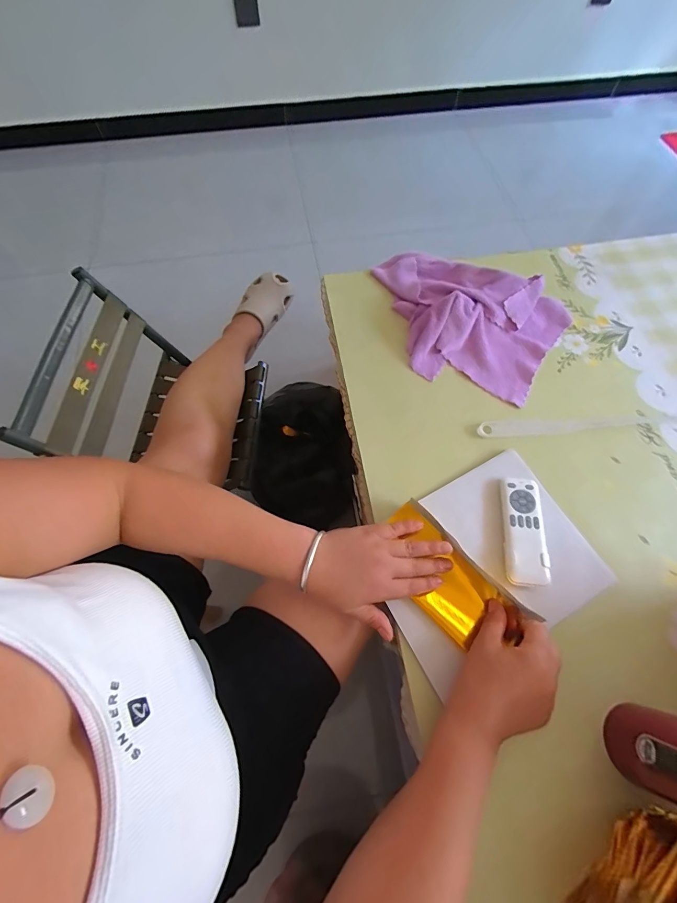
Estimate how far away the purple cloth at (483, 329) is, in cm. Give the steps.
Opposite edges: (370, 272), (566, 329)
True span across the view ≈ 30.9 cm
Span in pixels = √((566 - 370)² + (329 - 272)²) = 204 px
Focal length ≈ 380 px
Depth = focal length × true span / span in pixels = 380 × 30.9 / 204 = 57.6 cm
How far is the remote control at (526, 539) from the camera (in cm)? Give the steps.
Opposite edges: (521, 478), (529, 587)
True span across the view ≈ 13.0 cm
Span in pixels = √((529 - 521)² + (587 - 478)²) = 109 px
Depth = focal length × true span / span in pixels = 380 × 13.0 / 109 = 45.3 cm
